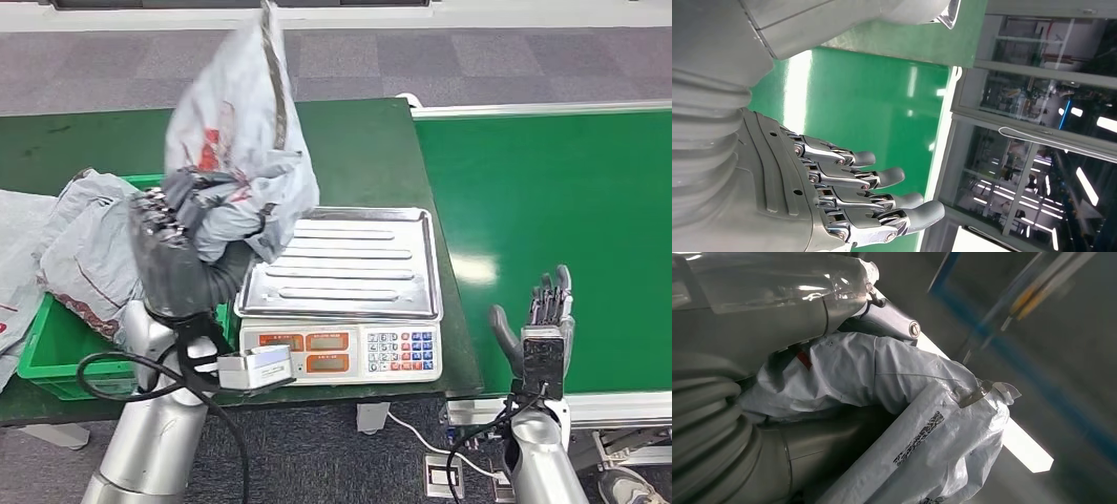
pixel x=937, y=144 observed depth (mm): 796
pixel x=787, y=119 observed depth (mm): 249
estimated 3D distance, pixel x=787, y=119 to pixel x=937, y=144 (mm): 613
